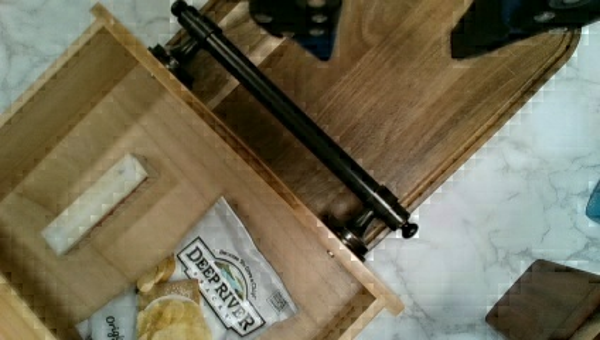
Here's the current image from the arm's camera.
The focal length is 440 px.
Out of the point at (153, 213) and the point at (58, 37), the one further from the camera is the point at (58, 37).
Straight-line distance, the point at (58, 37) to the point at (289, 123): 32.5 cm.
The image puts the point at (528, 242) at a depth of 44.0 cm.
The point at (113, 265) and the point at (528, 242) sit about 41.9 cm from each other.
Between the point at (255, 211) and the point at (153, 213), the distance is 10.5 cm.
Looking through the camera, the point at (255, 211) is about 44.0 cm away.
